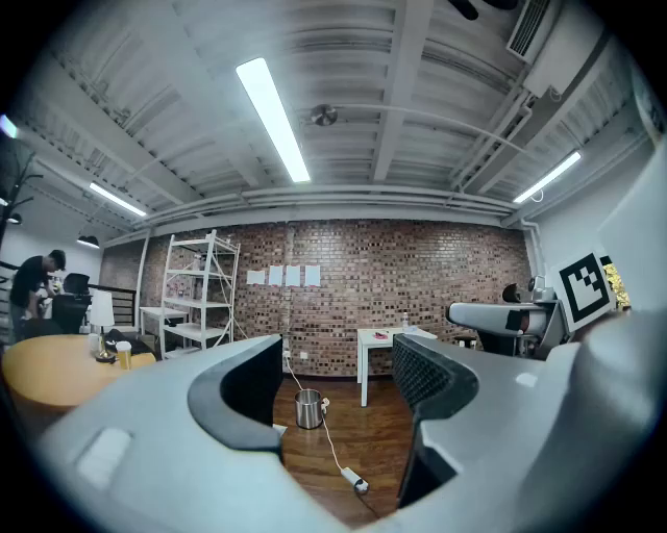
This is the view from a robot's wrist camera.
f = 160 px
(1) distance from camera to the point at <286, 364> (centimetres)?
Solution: 191.4
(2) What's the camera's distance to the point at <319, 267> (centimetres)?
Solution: 222.2
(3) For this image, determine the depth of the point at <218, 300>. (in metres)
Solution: 2.146
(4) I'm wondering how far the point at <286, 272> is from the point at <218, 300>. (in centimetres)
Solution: 126.5
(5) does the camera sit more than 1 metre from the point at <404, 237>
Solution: Yes.
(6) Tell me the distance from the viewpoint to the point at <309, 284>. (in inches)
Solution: 85.4
